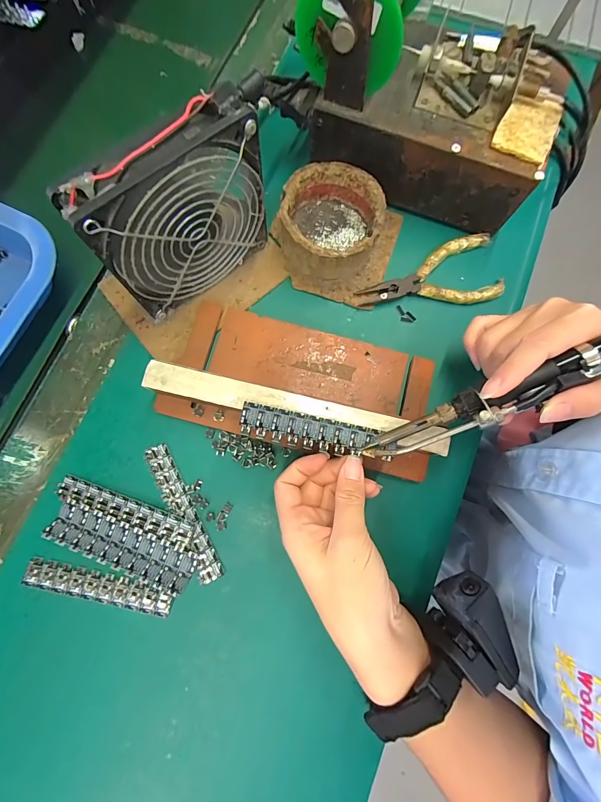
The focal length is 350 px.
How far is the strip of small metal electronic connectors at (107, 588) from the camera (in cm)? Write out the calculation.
Edge pixels: (26, 569), (172, 603)
True span ~ 10.8 cm
Apparent span = sqrt((172 - 26)**2 + (603 - 569)**2) = 150 px
Depth = focal length * true span / apparent span = 350 * 10.8 / 150 = 25.2 cm
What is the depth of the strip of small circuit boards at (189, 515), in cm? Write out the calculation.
Edge pixels: (153, 446), (214, 580)
True span ~ 11.2 cm
Apparent span = sqrt((214 - 153)**2 + (580 - 446)**2) = 147 px
Depth = focal length * true span / apparent span = 350 * 11.2 / 147 = 26.7 cm
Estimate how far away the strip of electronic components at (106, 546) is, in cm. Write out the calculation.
Edge pixels: (53, 520), (190, 580)
True span ~ 10.9 cm
Apparent span = sqrt((190 - 53)**2 + (580 - 520)**2) = 150 px
Depth = focal length * true span / apparent span = 350 * 10.9 / 150 = 25.4 cm
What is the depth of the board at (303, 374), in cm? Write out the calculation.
Edge pixels: (142, 380), (429, 456)
True span ~ 22.7 cm
Apparent span = sqrt((429 - 142)**2 + (456 - 380)**2) = 297 px
Depth = focal length * true span / apparent span = 350 * 22.7 / 297 = 26.8 cm
